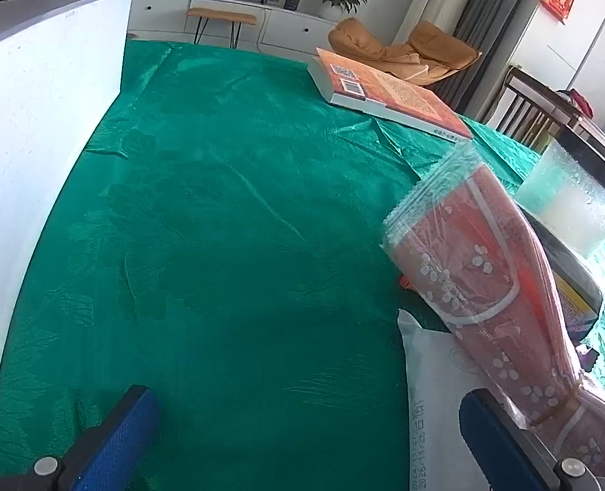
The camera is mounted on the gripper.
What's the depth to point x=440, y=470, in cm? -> 10.1 centimetres
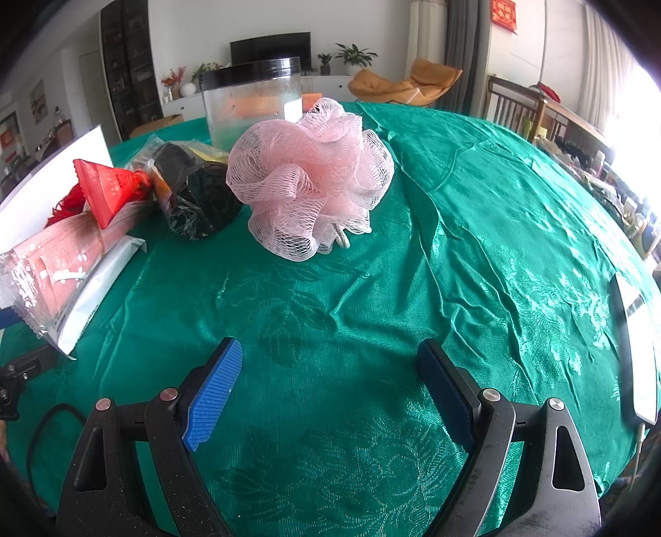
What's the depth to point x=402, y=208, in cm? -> 19.2 centimetres
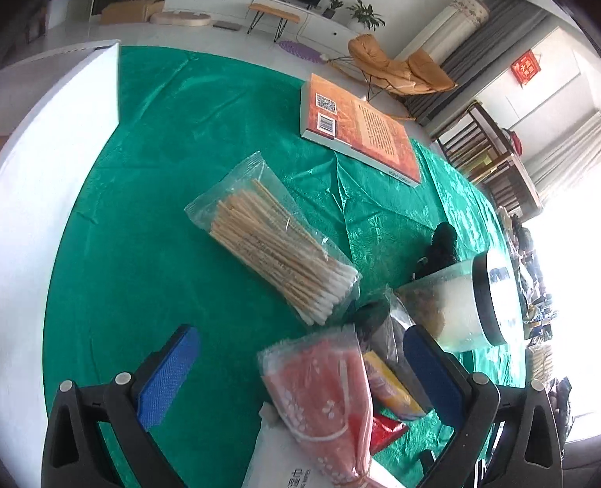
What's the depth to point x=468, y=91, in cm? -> 153.9 centimetres
